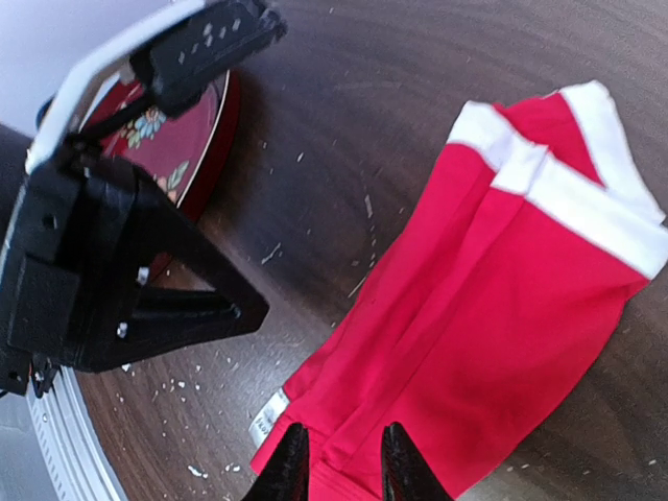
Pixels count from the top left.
How much farther into the scene does point (x=500, y=66) lie than point (x=422, y=424)?
(1) 54 millimeters
(2) 97 millimeters
(3) 317 millimeters
(4) 175 millimeters
=> 1
Out of point (x=385, y=445) and point (x=558, y=406), which one is the farther away?
(1) point (x=558, y=406)
(2) point (x=385, y=445)
=> 1
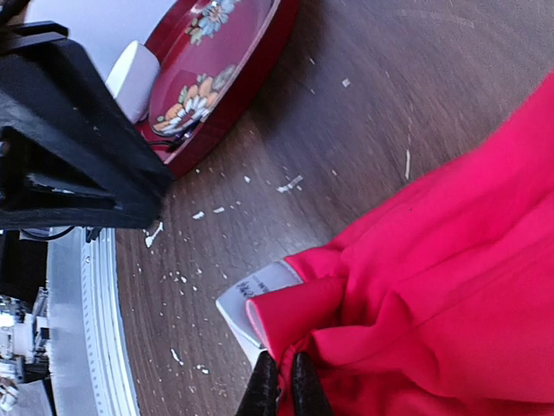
How much farther into the scene does point (x=102, y=368) lie than point (x=259, y=50)?
(1) 25 millimeters
(2) 12 millimeters
(3) 97 millimeters
(4) 49 millimeters
=> 3
Out of point (x=504, y=324) and point (x=384, y=298), which one is the farther away?
(1) point (x=504, y=324)
(2) point (x=384, y=298)
=> 2
